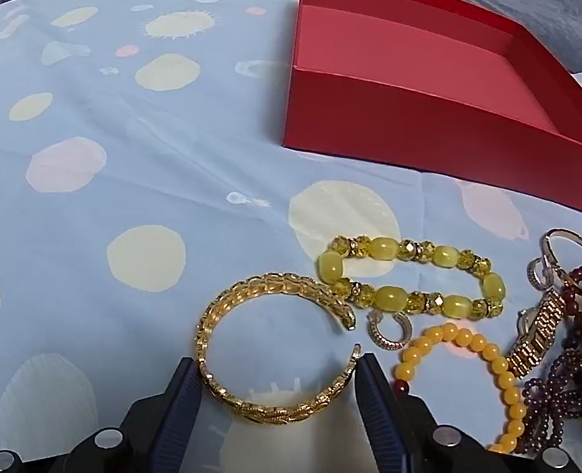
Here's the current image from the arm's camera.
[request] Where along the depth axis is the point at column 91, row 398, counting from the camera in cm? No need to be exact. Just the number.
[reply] 11
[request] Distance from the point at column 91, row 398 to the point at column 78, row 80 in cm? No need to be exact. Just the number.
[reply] 22
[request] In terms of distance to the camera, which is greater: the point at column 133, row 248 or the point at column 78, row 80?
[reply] point at column 78, row 80
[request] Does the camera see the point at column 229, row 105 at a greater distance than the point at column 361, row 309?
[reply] Yes
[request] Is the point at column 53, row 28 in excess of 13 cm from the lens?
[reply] Yes
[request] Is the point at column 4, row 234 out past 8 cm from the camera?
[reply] Yes
